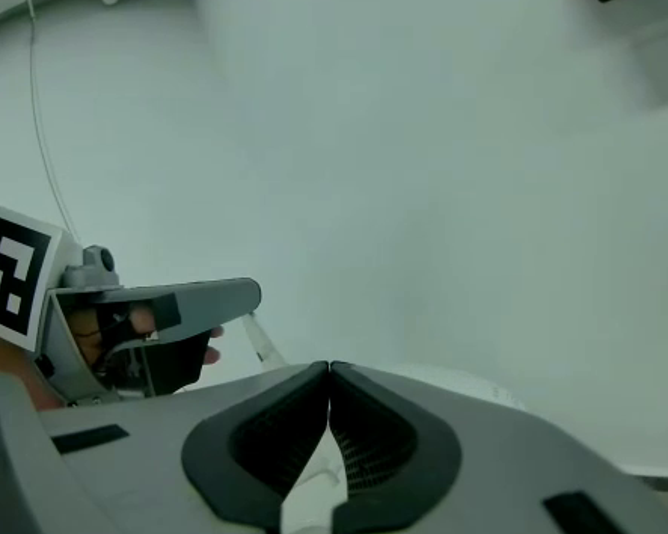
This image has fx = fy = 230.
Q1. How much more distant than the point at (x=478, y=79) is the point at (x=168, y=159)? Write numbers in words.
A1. four hundred sixty-seven millimetres

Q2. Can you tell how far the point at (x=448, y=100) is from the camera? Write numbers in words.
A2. two hundred eighty-six millimetres

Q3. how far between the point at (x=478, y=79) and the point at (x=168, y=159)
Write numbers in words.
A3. nine hundred eighty-eight millimetres

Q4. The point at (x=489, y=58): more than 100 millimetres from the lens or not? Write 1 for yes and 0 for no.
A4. 1

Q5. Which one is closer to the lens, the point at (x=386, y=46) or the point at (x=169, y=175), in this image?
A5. the point at (x=386, y=46)

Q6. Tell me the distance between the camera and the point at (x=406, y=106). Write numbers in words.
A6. three hundred forty-two millimetres

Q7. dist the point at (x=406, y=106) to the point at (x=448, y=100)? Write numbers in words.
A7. eighty-one millimetres

